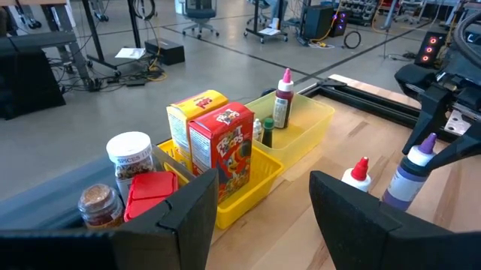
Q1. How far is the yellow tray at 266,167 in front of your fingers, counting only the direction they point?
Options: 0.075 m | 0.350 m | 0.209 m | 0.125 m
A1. 0.209 m

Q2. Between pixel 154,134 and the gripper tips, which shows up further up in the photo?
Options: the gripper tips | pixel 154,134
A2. pixel 154,134

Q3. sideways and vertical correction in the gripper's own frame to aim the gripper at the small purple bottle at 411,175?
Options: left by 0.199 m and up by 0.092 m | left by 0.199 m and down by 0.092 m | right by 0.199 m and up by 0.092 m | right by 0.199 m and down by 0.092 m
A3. right by 0.199 m and down by 0.092 m

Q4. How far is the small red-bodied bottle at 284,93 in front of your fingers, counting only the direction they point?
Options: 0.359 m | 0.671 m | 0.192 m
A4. 0.359 m

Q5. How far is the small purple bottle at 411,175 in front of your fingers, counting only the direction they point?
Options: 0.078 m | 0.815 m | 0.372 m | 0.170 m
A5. 0.170 m

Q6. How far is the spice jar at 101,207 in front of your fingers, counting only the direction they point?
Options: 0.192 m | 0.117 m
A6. 0.117 m

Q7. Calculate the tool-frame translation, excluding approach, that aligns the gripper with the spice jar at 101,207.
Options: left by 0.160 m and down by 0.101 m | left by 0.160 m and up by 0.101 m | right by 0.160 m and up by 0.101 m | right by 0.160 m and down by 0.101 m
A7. left by 0.160 m and down by 0.101 m

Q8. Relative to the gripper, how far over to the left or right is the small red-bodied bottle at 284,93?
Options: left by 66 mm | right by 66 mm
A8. right by 66 mm

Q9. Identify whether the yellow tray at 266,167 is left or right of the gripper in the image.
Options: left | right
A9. right

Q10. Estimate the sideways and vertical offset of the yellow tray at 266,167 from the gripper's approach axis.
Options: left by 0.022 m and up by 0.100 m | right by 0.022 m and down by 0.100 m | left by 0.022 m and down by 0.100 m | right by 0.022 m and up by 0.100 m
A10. right by 0.022 m and down by 0.100 m

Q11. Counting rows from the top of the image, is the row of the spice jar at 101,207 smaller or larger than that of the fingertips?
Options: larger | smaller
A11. larger

